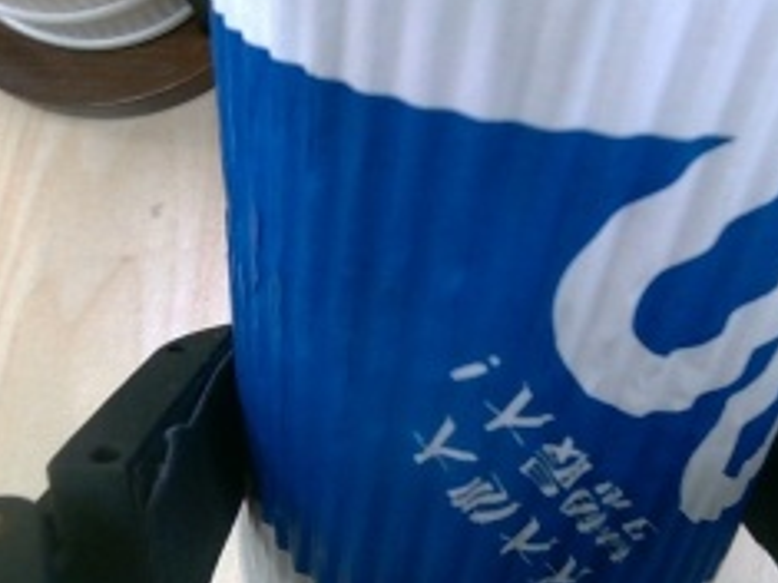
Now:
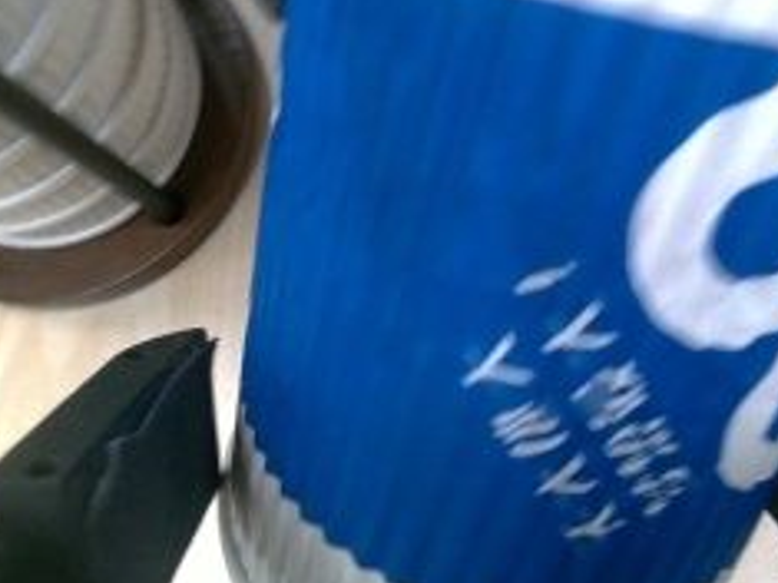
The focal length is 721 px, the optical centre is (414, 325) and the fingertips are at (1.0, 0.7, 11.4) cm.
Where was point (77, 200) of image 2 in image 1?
out of view
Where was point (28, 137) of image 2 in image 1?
out of view
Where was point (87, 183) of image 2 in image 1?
out of view
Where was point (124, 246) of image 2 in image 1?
[170, 54]
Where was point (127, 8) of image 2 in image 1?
out of view
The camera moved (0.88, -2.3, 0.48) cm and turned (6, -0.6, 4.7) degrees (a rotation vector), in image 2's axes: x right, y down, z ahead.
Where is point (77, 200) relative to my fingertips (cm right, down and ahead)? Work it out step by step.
In image 1: out of view, so can't triangulate
Depth ≈ 15.8 cm
Right of the camera = (x - centre x) × depth / focal length = (77 - 414) × 15.8 / 721 = -7.4 cm
Down from the camera = (y - centre y) × depth / focal length = (200 - 325) × 15.8 / 721 = -2.7 cm
Offset = (right, down, depth) - fingertips = (-7.4, -2.7, 15.8) - (1.0, 0.7, 11.4) = (-8.4, -3.4, 4.4) cm
If I closed now, would that point be between the fingertips? no
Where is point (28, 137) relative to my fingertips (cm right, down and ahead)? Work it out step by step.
In image 1: out of view, so can't triangulate
Depth ≈ 13.0 cm
Right of the camera = (x - centre x) × depth / focal length = (28 - 414) × 13.0 / 721 = -7.0 cm
Down from the camera = (y - centre y) × depth / focal length = (137 - 325) × 13.0 / 721 = -3.4 cm
Offset = (right, down, depth) - fingertips = (-7.0, -3.4, 13.0) - (1.0, 0.7, 11.4) = (-8.0, -4.1, 1.6) cm
If I closed now, would that point be between the fingertips? no
